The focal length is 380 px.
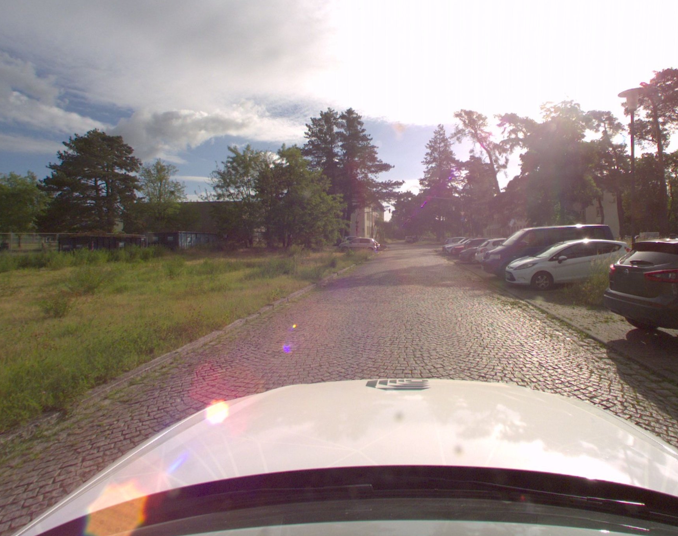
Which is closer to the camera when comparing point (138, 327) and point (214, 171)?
point (138, 327)

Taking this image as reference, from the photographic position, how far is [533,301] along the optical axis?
8792 mm

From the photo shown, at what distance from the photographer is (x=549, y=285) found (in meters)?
10.7

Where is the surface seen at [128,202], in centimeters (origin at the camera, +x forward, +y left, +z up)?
(7405, 3713, 1197)

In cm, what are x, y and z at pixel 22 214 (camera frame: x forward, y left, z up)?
(6853, 4995, 896)

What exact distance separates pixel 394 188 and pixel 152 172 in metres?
38.5

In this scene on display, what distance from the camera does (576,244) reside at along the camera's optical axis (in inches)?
420

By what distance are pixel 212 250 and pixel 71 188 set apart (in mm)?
39332

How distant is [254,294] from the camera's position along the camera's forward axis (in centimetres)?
1009

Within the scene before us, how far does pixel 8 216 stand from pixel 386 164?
61198mm

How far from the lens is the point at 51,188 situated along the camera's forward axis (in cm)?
5917

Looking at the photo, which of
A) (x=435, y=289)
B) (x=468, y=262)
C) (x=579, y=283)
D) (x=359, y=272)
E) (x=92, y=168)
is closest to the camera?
(x=579, y=283)

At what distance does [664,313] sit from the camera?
15.1 feet

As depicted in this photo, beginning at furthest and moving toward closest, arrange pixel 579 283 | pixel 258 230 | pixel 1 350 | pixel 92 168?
pixel 92 168, pixel 258 230, pixel 579 283, pixel 1 350

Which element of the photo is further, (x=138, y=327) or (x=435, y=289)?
(x=435, y=289)

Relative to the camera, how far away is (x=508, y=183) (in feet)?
121

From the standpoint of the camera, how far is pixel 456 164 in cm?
7397

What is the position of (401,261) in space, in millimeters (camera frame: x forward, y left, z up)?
(23030, -3961, 382)

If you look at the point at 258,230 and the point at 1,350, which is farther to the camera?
the point at 258,230

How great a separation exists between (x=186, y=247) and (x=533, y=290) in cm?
2820

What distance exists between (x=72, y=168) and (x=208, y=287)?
63.7 metres

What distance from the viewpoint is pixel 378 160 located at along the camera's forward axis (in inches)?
2344

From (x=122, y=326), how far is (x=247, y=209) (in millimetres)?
28502
